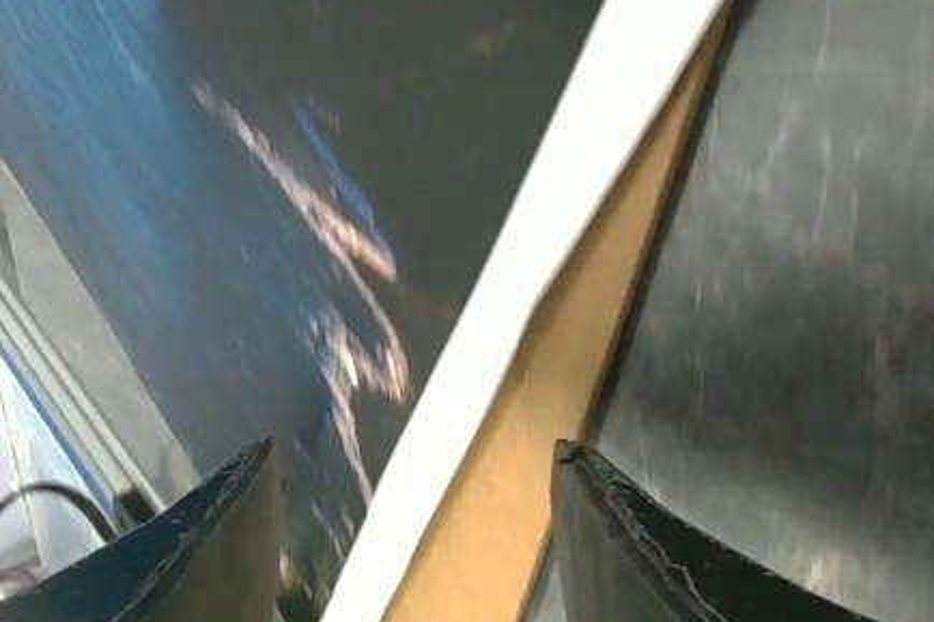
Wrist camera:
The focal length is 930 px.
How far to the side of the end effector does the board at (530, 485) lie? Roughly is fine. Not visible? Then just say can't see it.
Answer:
0.02 meters to the right
